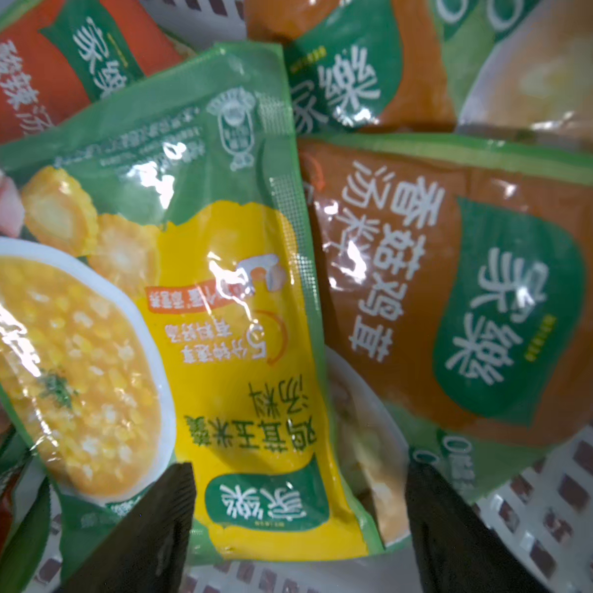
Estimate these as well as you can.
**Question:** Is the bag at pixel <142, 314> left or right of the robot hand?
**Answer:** left

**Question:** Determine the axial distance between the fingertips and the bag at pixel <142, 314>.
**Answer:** 0.020 meters

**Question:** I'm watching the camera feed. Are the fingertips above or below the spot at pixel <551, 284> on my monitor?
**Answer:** below

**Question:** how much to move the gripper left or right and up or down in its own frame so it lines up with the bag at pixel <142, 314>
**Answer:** 0.045 meters left, 0.040 meters up

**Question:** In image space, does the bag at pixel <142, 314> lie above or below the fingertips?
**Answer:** above

